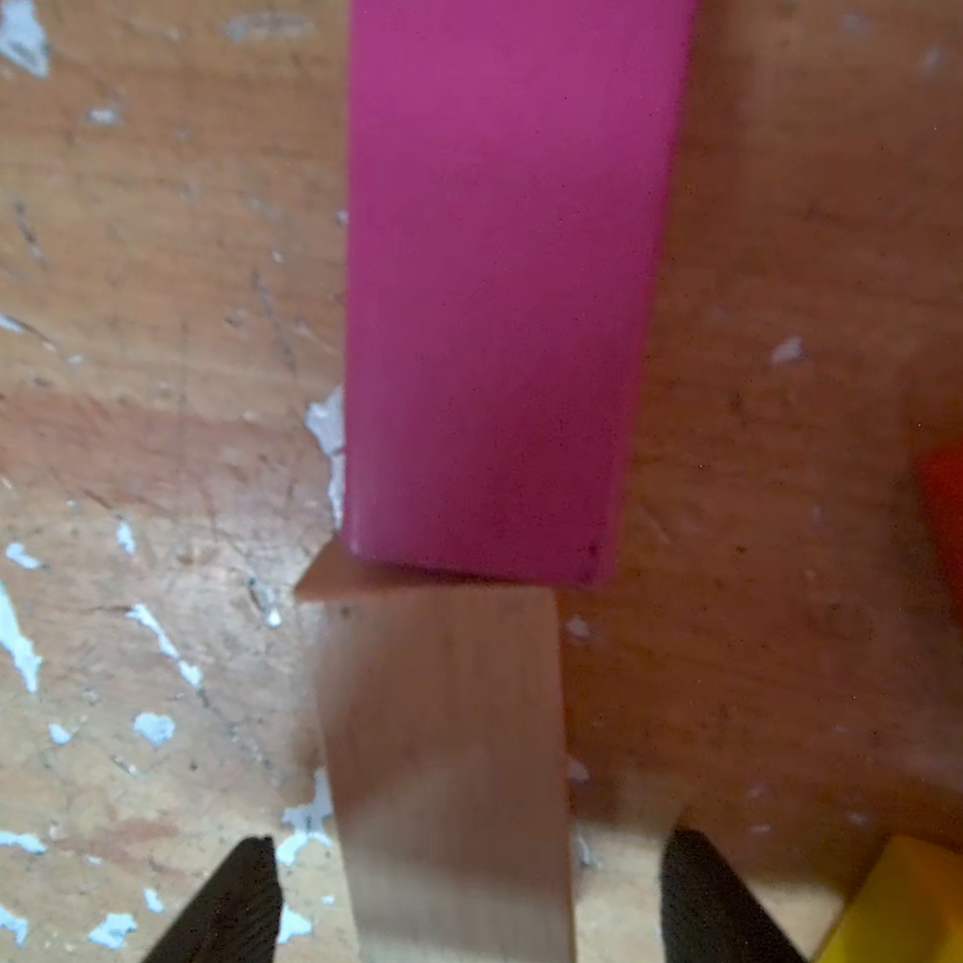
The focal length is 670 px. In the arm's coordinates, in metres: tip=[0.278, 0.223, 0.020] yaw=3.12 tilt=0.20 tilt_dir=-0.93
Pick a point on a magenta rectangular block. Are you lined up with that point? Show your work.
Magenta rectangular block: at (508, 238)
Where the gripper would land: (478, 873)
Error right in the picture: about 0.004 m
Error up in the picture: about 0.079 m
Picture right, in the arm's axes = (cos(yaw), sin(yaw)) = (cos(3.12), sin(3.12)) = (-1.000, 0.022)
Picture up, in the arm's axes = (-sin(yaw), cos(yaw)) = (-0.022, -1.000)
Move = error right * picture right + error up * picture up = 0.004 * (-1.000, 0.022) + 0.079 * (-0.022, -1.000) = (-0.006, -0.079) m
New position = tip + move = (0.278, 0.223) + (-0.006, -0.079) = (0.272, 0.144) m
Length of the move = sqrt((-0.006)^2 + (-0.079)^2) = 0.079 m
Lined up (within 0.02 m)? 0.079 >= 0.02, so no
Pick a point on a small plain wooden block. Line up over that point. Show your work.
Small plain wooden block: at (447, 789)
Where the gripper would land: (478, 873)
Error right in the picture: about -0.002 m
Error up in the picture: about 0.020 m
Picture right, in the arm's axes = (cos(yaw), sin(yaw)) = (cos(3.12), sin(3.12)) = (-1.000, 0.022)
Picture up, in the arm's axes = (-sin(yaw), cos(yaw)) = (-0.022, -1.000)
Move = error right * picture right + error up * picture up = -0.002 * (-1.000, 0.022) + 0.020 * (-0.022, -1.000) = (0.002, -0.020) m
New position = tip + move = (0.278, 0.223) + (0.002, -0.020) = (0.280, 0.203) m
Length of the move = sqrt(0.002^2 + (-0.020)^2) = 0.02010 m
Lined up before the move (within 0.02 m)? 0.02010 >= 0.02, so no
